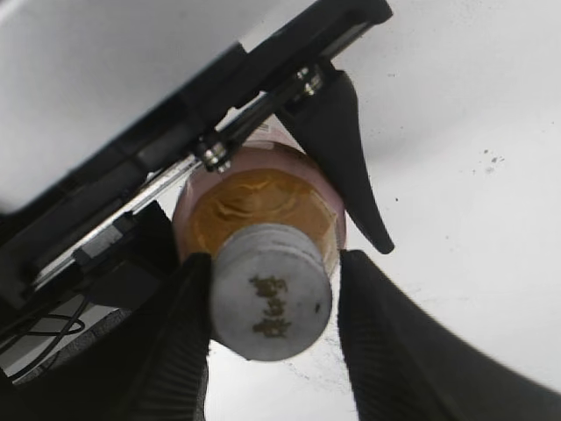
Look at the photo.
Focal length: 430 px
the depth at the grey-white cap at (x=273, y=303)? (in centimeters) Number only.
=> 9.8
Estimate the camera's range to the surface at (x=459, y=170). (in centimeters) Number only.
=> 32.0
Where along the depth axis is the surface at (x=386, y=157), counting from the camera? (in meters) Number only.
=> 0.314
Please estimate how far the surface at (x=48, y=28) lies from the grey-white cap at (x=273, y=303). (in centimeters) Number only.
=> 6.8
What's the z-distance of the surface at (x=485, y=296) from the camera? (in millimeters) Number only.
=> 343
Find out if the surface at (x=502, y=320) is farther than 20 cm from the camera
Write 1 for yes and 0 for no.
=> 1
